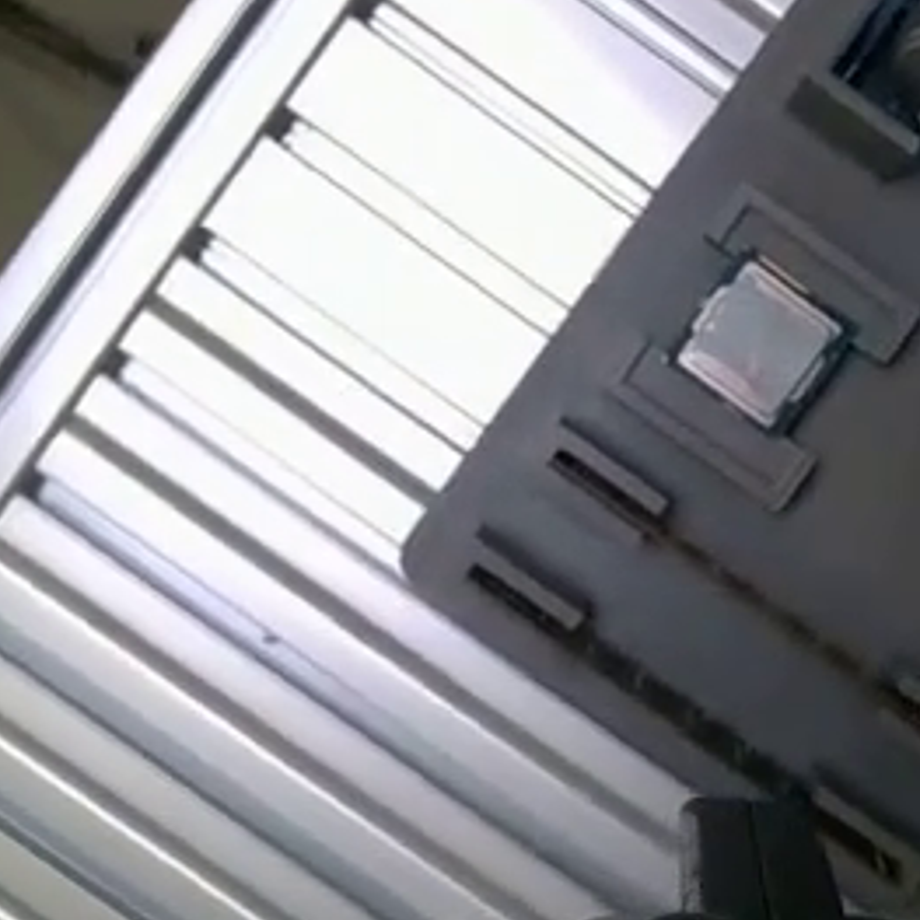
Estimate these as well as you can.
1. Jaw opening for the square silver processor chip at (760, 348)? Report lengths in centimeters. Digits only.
3.5
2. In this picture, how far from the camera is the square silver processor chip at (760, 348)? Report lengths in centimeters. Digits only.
35.6
